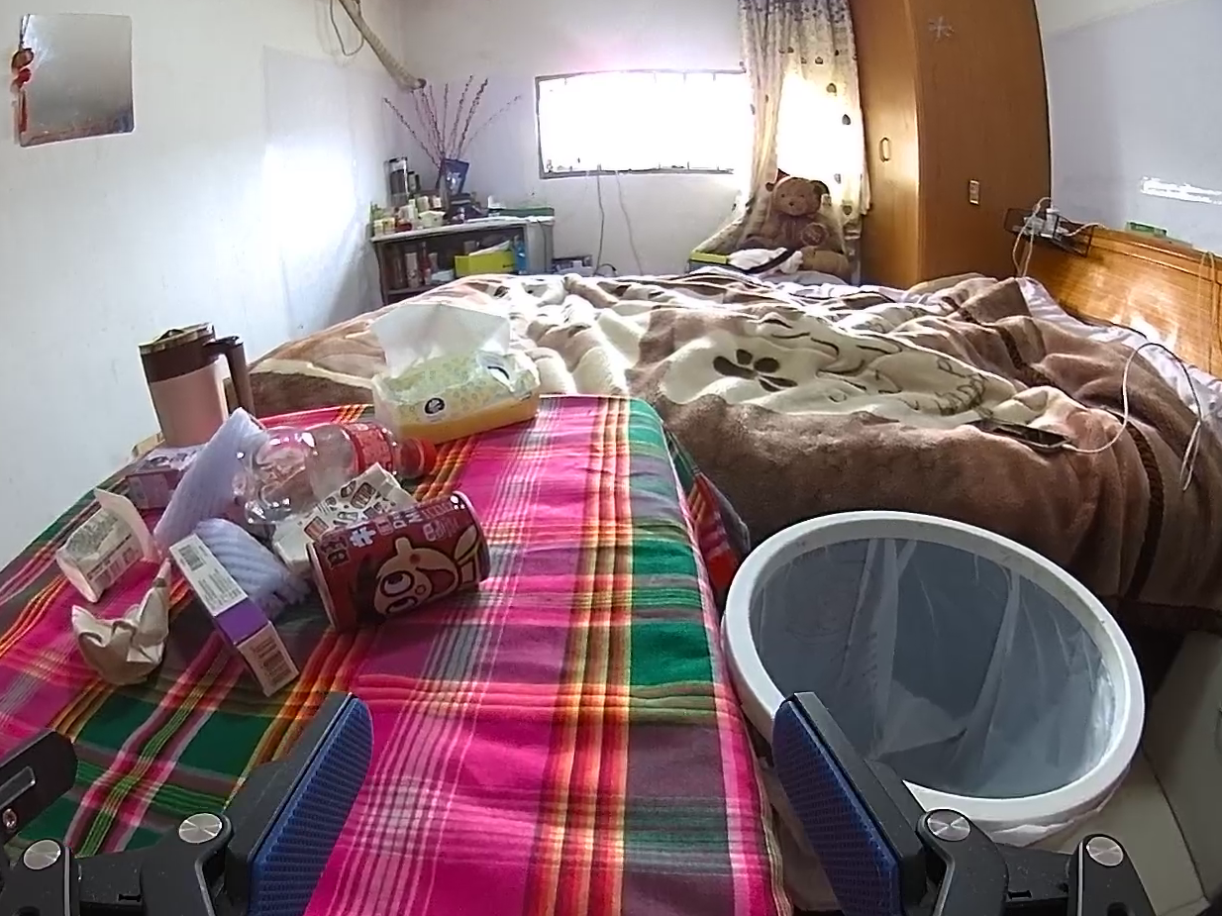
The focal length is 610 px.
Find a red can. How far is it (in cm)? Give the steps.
Location: (390, 564)
Opposite edges: (317, 588), (483, 536)
Size in pixels = sqrt((483 - 317)^2 + (588 - 536)^2) = 174 px
Real size: about 8.6 cm
Depth = focal length * real size / size in pixels = 610 * 8.6 / 174 = 30.1 cm
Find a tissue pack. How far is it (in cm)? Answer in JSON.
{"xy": [457, 381], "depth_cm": 50.1}
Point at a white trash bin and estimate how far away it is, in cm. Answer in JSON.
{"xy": [963, 663], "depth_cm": 35.6}
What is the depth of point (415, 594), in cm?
29.3
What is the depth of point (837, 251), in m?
2.22
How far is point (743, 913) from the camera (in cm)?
16.1
